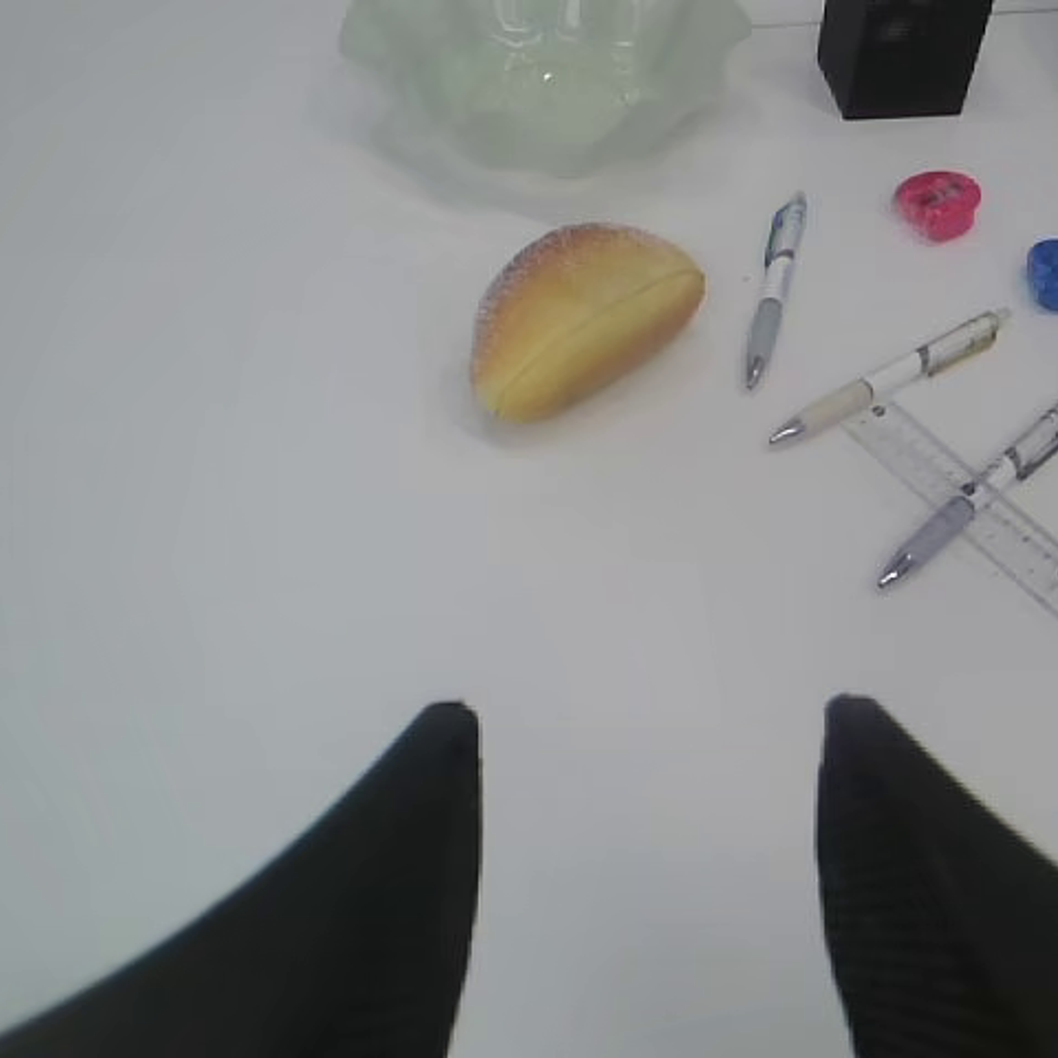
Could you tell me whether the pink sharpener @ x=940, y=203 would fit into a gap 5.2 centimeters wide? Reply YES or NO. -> YES
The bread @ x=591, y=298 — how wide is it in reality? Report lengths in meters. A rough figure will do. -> 0.07 meters
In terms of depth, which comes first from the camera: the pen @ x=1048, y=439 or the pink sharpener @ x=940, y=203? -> the pen
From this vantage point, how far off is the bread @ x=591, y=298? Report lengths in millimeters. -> 442 millimeters
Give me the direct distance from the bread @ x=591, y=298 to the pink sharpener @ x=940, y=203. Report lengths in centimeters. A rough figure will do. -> 22 centimeters
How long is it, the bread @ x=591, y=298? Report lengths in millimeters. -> 105 millimeters
